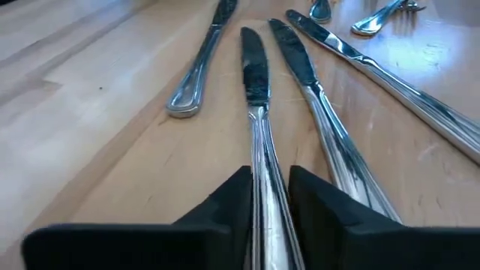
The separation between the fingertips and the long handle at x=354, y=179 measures 1.5 in.
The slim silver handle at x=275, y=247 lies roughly 1.3 in from the fingertips.
